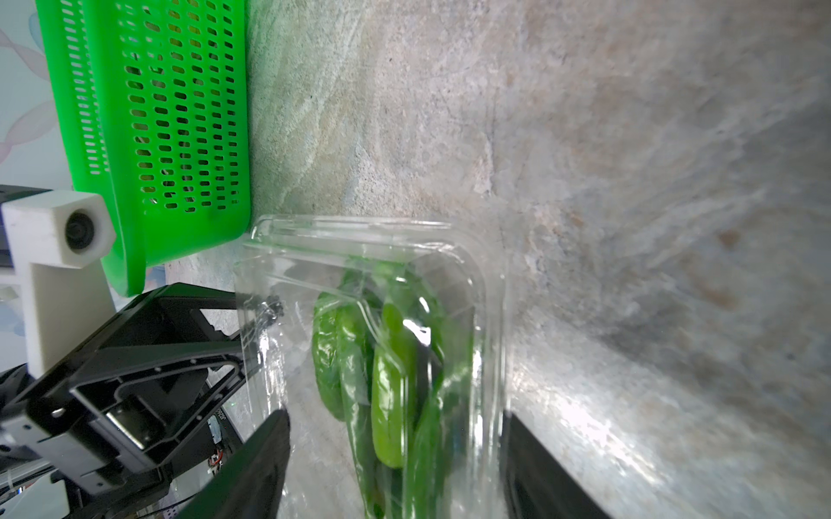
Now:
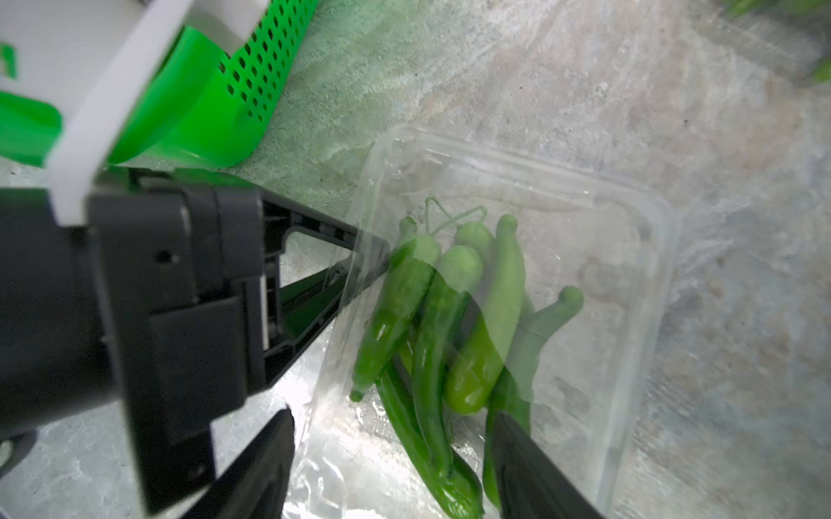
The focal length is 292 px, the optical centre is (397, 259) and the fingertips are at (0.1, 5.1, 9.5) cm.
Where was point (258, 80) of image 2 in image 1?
[213, 187]
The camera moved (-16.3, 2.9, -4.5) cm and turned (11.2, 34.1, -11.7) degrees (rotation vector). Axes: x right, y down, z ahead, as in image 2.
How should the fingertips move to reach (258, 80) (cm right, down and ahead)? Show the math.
In image 1: (213, 187)
Lens distortion: small
With the camera's turn undone = (213, 187) rotated by (-11.2, -34.1, 11.7) degrees = (-177, 112)
Parallax in x = -177 - 258 = -435 px
Pixels from centre = -177 - 397 = -574 px
Depth = (focal length · move right - pixels from centre · move ahead) / parallax = (292 · (-16.3) - (-574) · (-4.5)) / (-435) = (-4759.6 - 2583) / (-435) = -7342.6 / (-435) = 16.9 cm
Right of the camera ≈ -8.1 cm
Down from the camera ≈ -9.7 cm
From the fingertips = (right, down, depth) - fingertips = (-8.1, -9.7, 16.9) - (0.1, 5.1, 9.5) = (-8.2, -14.8, 7.4) cm
Would closing now pinch that exact spot? no
